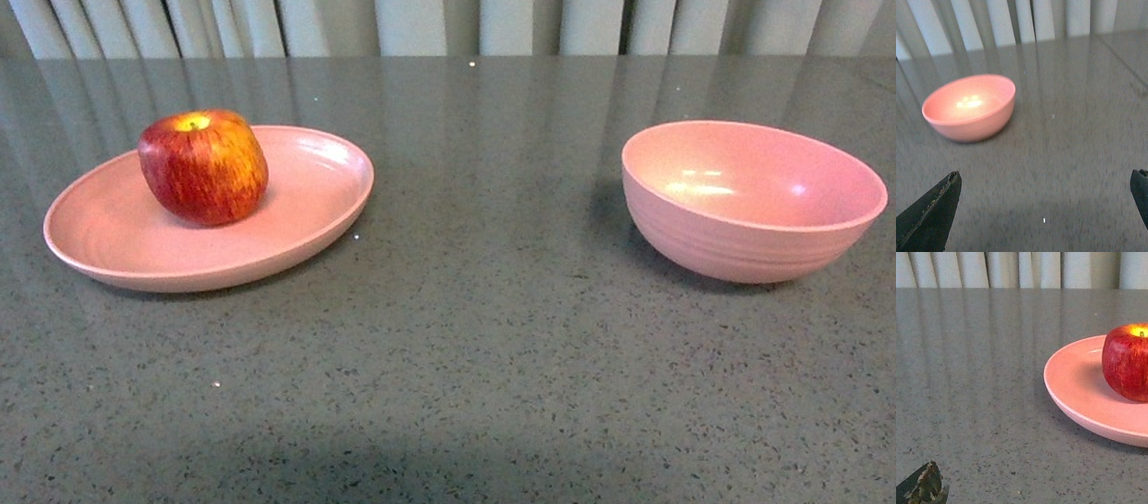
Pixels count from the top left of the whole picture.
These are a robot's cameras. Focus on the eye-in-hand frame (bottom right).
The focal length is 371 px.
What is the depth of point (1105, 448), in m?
0.295
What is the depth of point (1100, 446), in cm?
29.6
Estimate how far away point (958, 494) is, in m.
0.251
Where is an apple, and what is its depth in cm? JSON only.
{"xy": [1141, 363], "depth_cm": 31.0}
